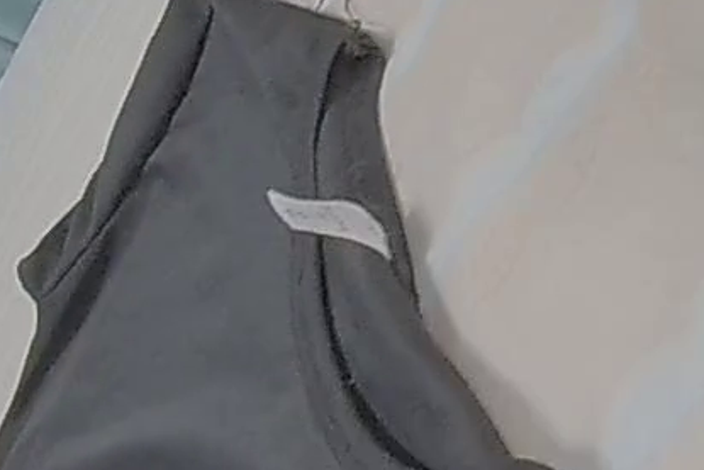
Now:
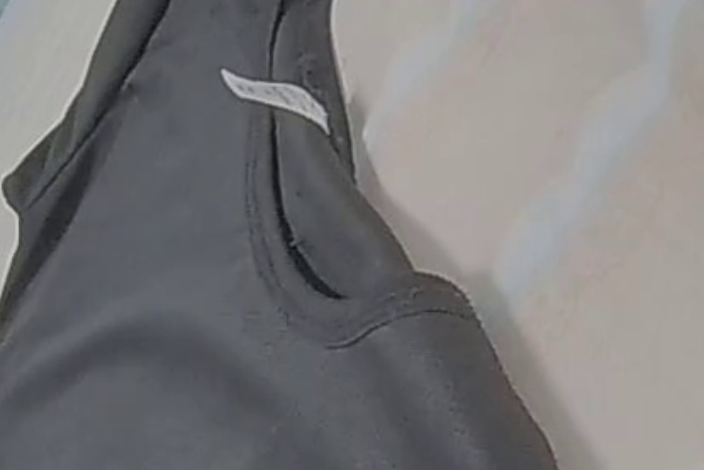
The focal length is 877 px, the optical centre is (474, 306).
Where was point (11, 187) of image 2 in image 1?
[27, 271]
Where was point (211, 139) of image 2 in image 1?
[248, 242]
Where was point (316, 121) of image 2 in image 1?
[374, 247]
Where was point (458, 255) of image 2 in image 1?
[556, 427]
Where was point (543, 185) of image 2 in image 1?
[658, 353]
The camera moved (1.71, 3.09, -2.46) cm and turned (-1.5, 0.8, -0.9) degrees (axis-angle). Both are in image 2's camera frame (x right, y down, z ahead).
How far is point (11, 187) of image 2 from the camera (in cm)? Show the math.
In image 1: (27, 271)
Lens distortion: too large to triangulate
Depth by eye ≈ 43.3 cm
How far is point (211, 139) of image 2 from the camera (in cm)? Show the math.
In image 1: (248, 242)
Lens distortion: too large to triangulate
Depth by eye ≈ 31.8 cm
